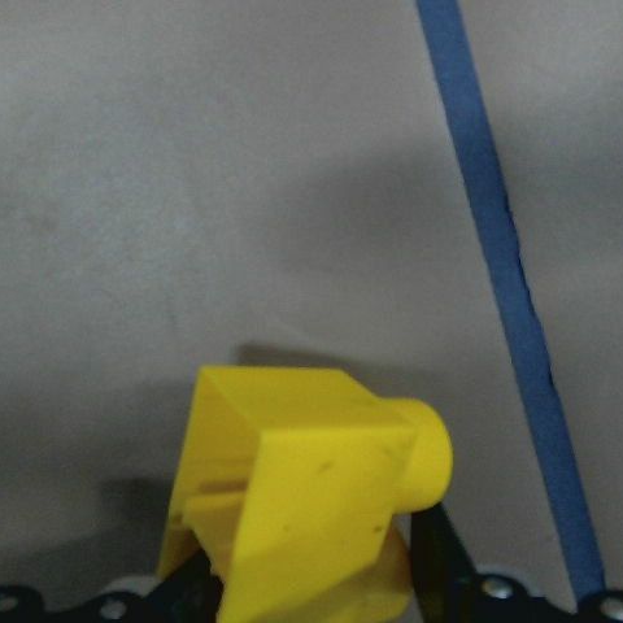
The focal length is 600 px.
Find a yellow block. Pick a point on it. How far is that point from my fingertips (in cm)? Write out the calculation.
Where the fingertips would meet: at (338, 529), depth ~ 16.0 cm
Yellow block: at (301, 500), depth ~ 12.2 cm
Ahead = object depth - fingertip depth = 12.2 - 16.0 = -3.8 cm
Right of the fingertips ~ -1.0 cm
Down from the fingertips ~ -2.0 cm
Straight-line distance = sqrt(ahead**2 + right**2 + down**2) = sqrt((-3.8)**2 + (-1.0)**2 + (-2.0)**2) = 4.4 cm
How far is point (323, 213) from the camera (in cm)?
15.4
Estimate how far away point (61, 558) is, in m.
0.163
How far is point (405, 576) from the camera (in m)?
0.140
